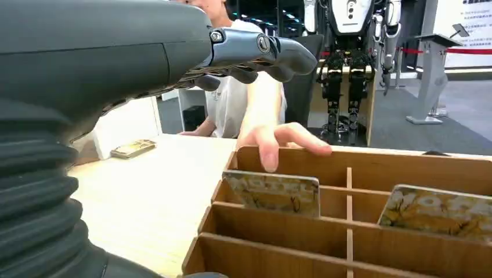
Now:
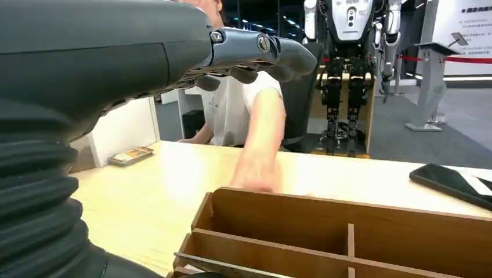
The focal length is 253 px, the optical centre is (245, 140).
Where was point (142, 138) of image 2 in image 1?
[144, 131]
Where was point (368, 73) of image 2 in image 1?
[368, 66]
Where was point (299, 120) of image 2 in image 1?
[300, 115]
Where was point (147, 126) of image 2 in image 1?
[149, 119]
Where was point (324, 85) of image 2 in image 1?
[324, 78]
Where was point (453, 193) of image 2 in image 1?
hidden
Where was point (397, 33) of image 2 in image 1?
[397, 25]
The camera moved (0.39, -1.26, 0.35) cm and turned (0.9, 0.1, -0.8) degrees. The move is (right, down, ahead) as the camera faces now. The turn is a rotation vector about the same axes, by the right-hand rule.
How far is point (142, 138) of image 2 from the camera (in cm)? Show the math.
Match in image 1: (144, 131)
Lens distortion: small
Without the rotation = (144, 131) rotated by (-0.9, -0.1, 0.8) degrees = (144, 134)
Disparity in y = 134 - 138 = -4 px, too small to triangulate
Estimated depth ~ 67.9 cm
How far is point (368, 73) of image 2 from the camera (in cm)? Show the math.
Match in image 1: (368, 66)
Lens distortion: small
Without the rotation = (368, 66) rotated by (-0.9, -0.1, 0.8) degrees = (368, 72)
Disparity in y = 72 - 73 = -1 px, too small to triangulate
Estimated depth ~ 189.5 cm
